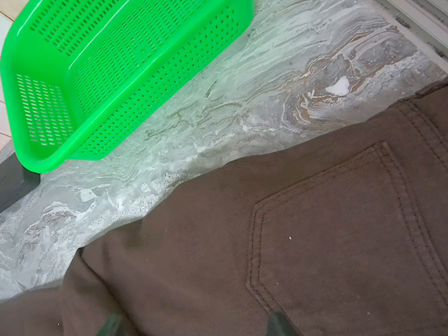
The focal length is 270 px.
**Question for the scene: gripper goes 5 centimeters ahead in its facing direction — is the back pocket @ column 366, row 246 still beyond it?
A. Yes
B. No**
A

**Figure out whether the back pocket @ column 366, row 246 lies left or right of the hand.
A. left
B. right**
B

